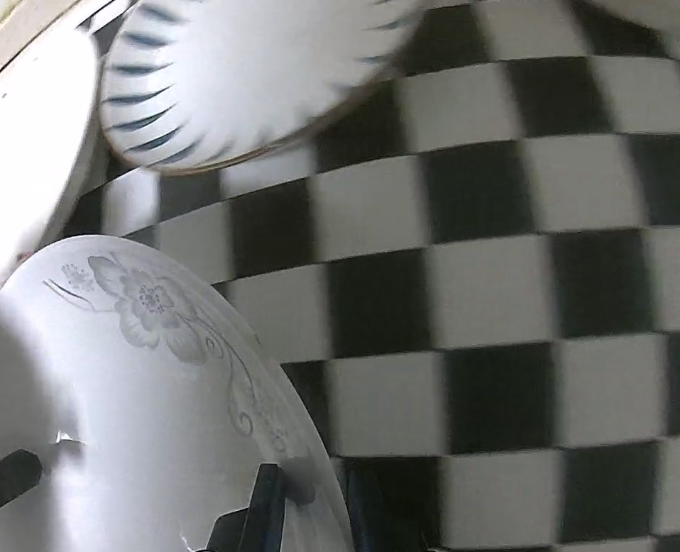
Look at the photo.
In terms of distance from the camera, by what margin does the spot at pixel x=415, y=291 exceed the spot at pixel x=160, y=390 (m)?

0.021 m

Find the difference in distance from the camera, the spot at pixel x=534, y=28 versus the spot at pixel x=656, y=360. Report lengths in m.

0.028 m

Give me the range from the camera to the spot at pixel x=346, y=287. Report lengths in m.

0.157 m

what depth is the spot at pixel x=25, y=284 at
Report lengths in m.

0.128 m

